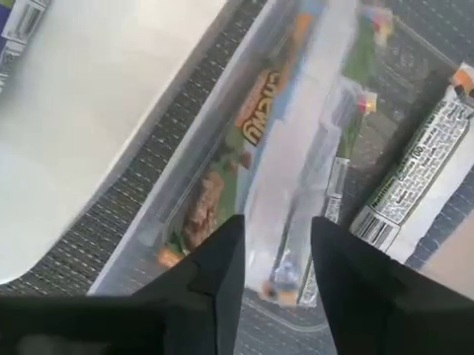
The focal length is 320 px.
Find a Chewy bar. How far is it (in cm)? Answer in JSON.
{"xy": [447, 146], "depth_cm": 15.8}
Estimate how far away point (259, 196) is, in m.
0.14
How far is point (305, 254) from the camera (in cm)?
14.4
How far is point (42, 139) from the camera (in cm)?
16.5
